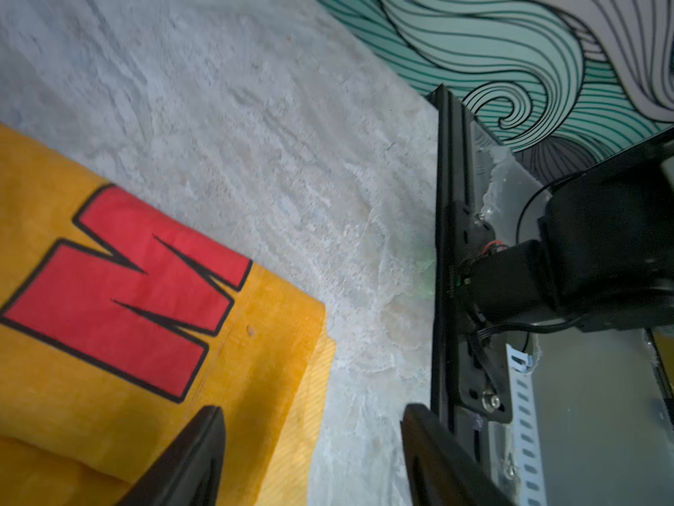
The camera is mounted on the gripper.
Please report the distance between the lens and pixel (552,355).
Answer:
about 33.7cm
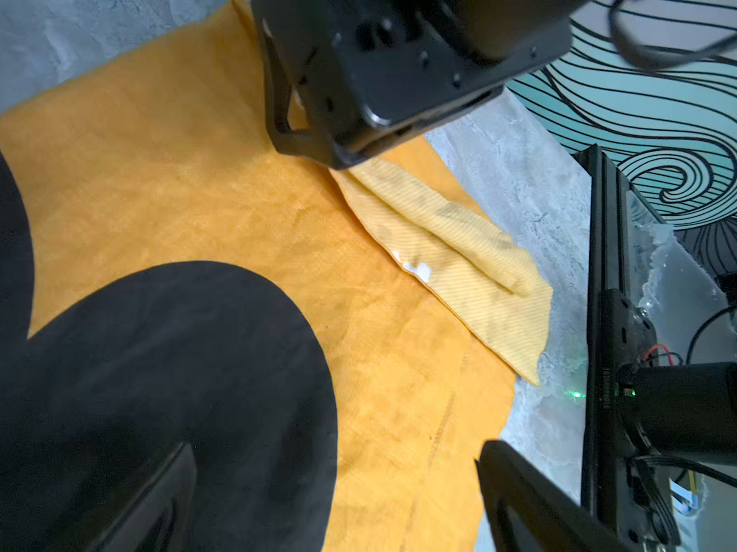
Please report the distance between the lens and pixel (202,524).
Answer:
about 10.6cm
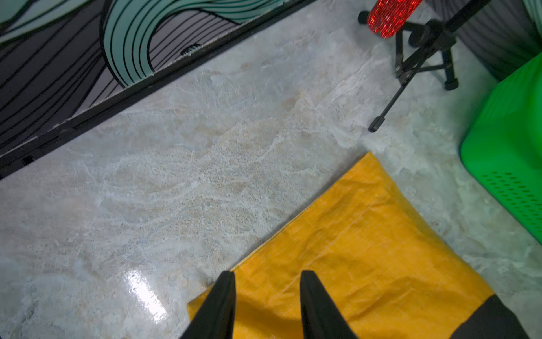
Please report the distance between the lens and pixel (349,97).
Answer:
about 28.2cm
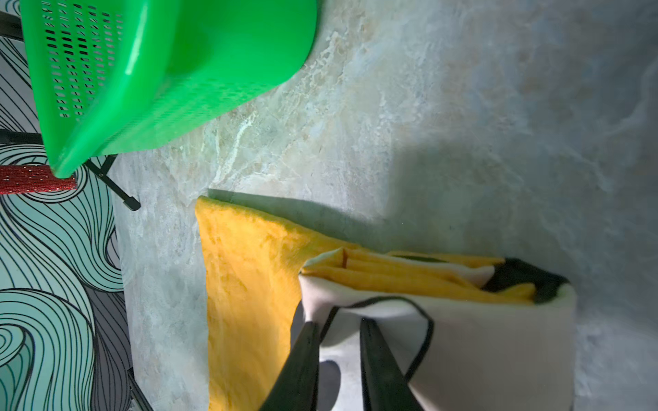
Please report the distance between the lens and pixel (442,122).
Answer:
about 10.6cm
